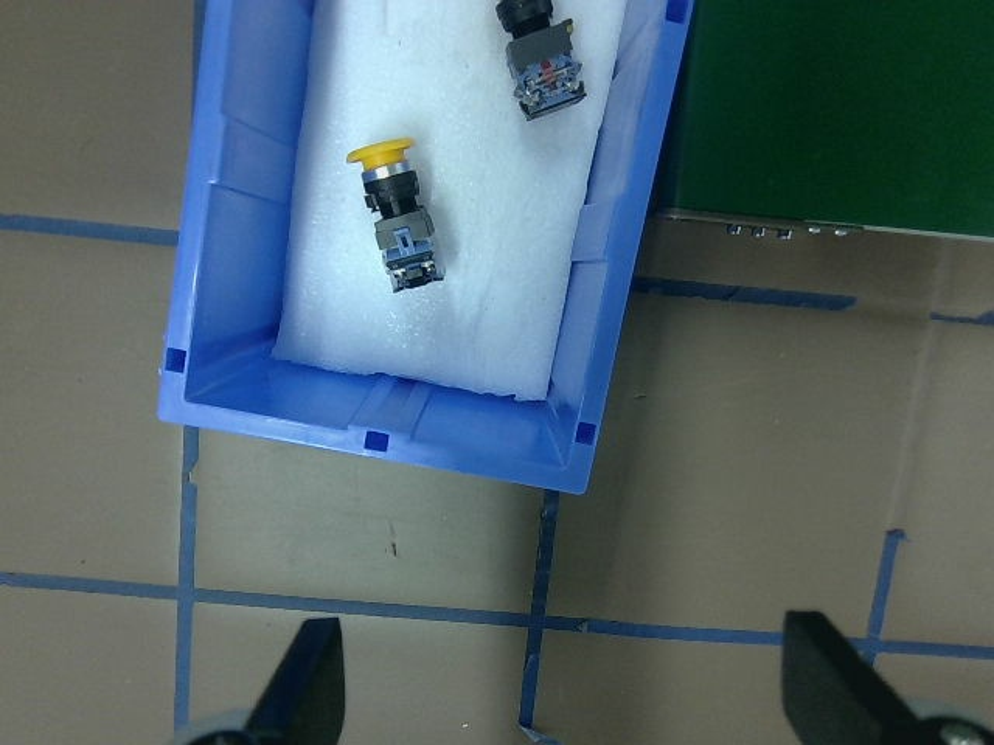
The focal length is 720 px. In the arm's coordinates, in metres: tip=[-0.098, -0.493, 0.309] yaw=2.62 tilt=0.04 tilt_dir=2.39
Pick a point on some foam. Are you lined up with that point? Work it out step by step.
Foam: at (401, 69)
Spot straight below the gripper: (513, 443)
Gap right in the picture ≈ -0.055 m
Gap up in the picture ≈ 0.198 m
Picture right, in the arm's axes = (cos(yaw), sin(yaw)) = (cos(2.62), sin(2.62)) = (-0.867, 0.498)
Picture up, in the arm's axes = (-sin(yaw), cos(yaw)) = (-0.498, -0.867)
Move = gap right × picture right + gap up × picture up = -0.055 × (-0.867, 0.498) + 0.198 × (-0.498, -0.867) = (-0.051, -0.199) m
Target = tip + move = (-0.098, -0.493) + (-0.051, -0.199) = (-0.149, -0.692) m
Length of the move = √((-0.051)² + (-0.199)²) = 0.205 m
Lined up (within 0.02 m)? 0.205 ≥ 0.02, so no
